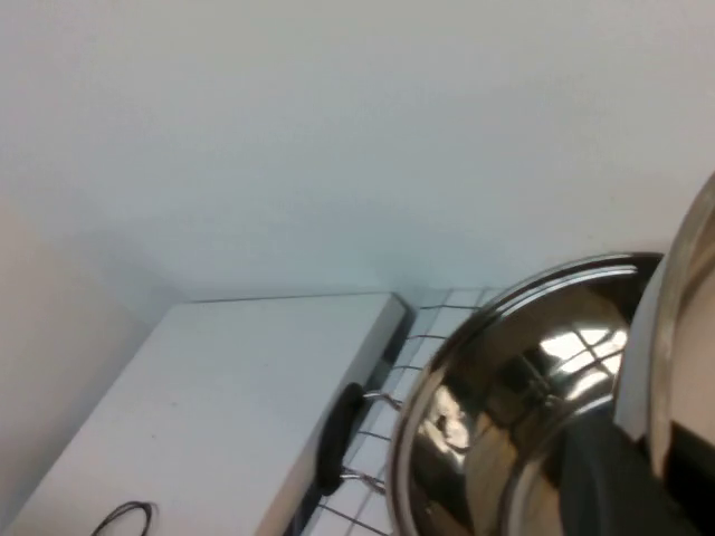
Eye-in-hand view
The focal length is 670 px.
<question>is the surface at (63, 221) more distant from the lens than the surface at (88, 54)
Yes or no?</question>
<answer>Yes</answer>
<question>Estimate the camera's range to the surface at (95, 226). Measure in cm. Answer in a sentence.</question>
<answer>The surface at (95, 226) lies at roughly 106.9 centimetres from the camera.</answer>
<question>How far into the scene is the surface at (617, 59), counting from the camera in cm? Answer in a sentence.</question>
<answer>The image puts the surface at (617, 59) at a depth of 40.7 centimetres.</answer>
